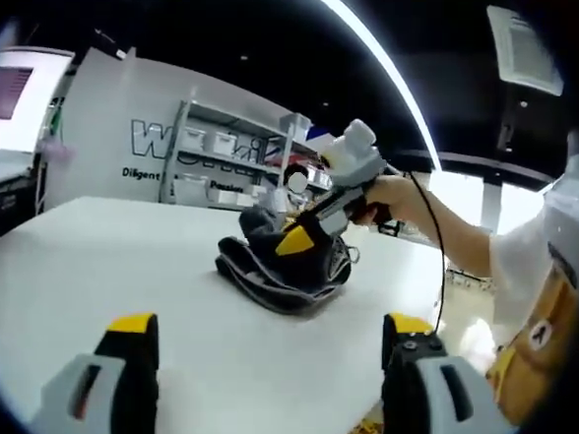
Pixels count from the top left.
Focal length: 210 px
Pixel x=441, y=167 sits 4.61 metres from the camera.
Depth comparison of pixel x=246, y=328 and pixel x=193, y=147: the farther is pixel x=193, y=147.
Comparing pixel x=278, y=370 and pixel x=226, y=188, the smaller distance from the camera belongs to pixel x=278, y=370.
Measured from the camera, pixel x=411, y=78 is 2.17 metres away.
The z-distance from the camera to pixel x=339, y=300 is 0.30 metres.
